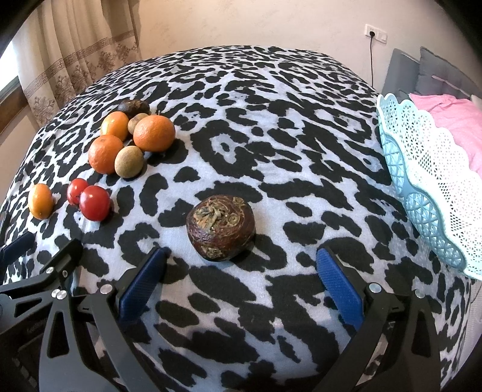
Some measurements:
(1) depth of the orange near (154, 134)
(in centimetres)
Solution: 13.7 cm
(2) the dark brown wrinkled fruit near (220, 225) how wide
(in centimetres)
Solution: 4.0 cm
(3) Need depth of the dark brown wrinkled fruit near (220, 225) from the camera. (in centimetres)
Solution: 9.9 cm
(4) How far apart are the dark brown wrinkled fruit near (220, 225) and the orange near (154, 134) in real space, point to point, in centimetres?
Solution: 9.8 cm
